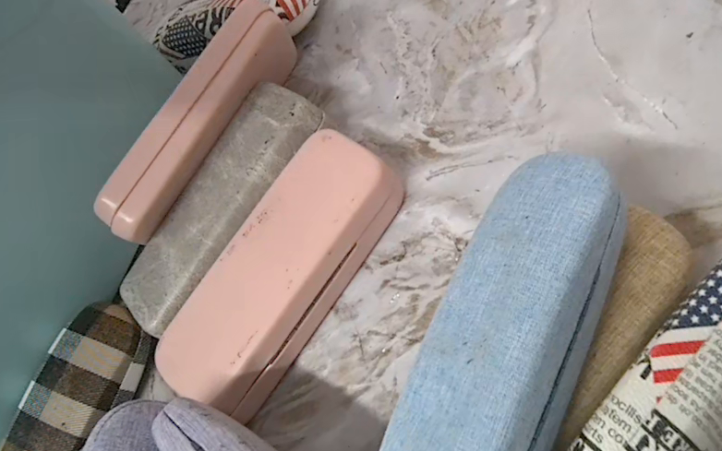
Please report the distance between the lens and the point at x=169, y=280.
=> About 397 mm from the camera.
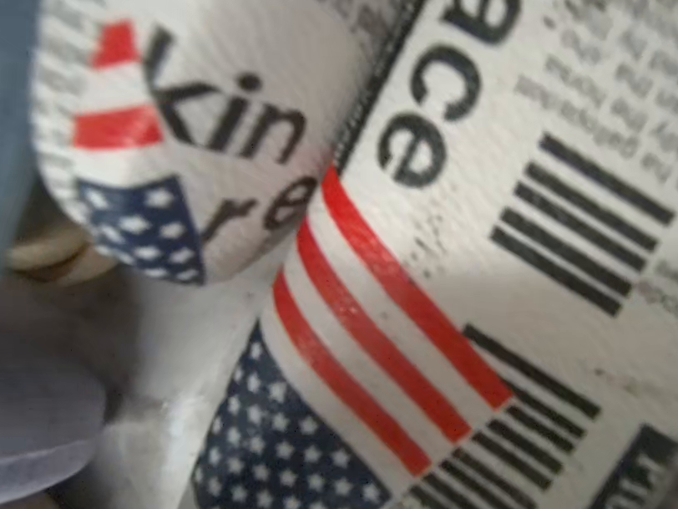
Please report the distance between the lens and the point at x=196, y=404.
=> About 132 mm from the camera.
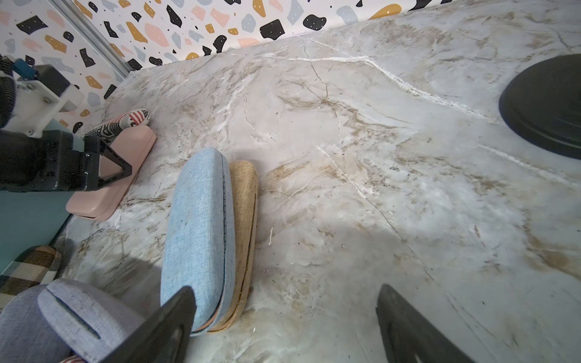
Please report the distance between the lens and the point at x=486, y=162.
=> About 185 mm from the camera.
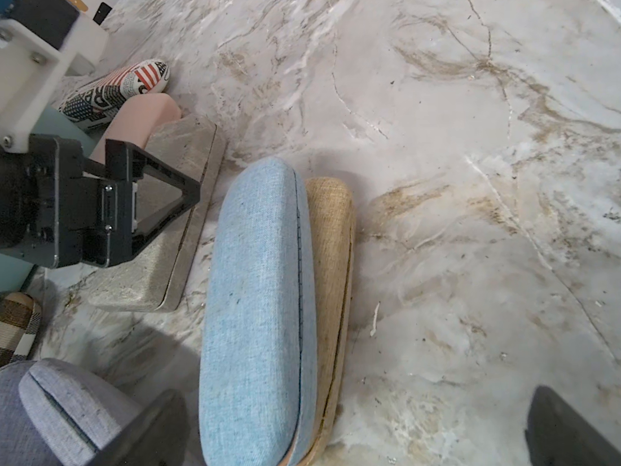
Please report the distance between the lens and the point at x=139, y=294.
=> About 293 mm from the camera.
